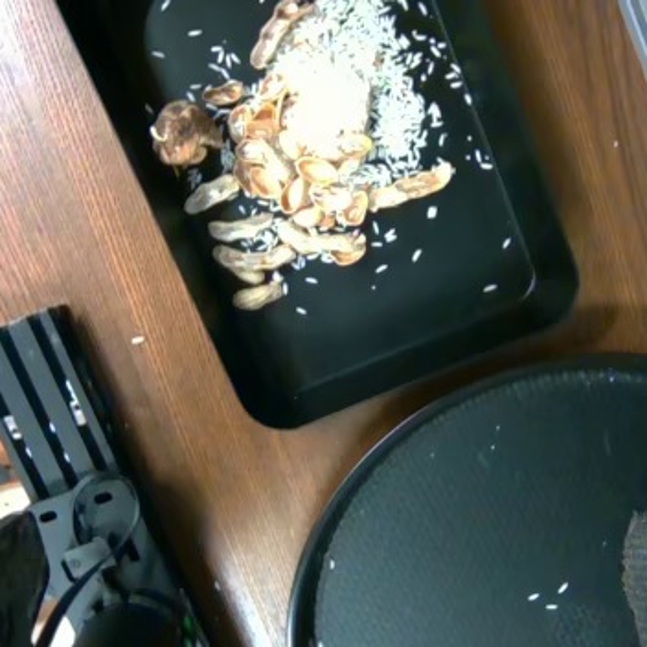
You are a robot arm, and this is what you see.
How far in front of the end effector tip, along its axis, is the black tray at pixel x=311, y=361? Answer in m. Roughly 0.239 meters ahead of the tips.
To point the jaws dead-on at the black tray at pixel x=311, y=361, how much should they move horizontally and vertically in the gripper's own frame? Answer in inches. Go 0.6 inches to the left and 3.9 inches down.
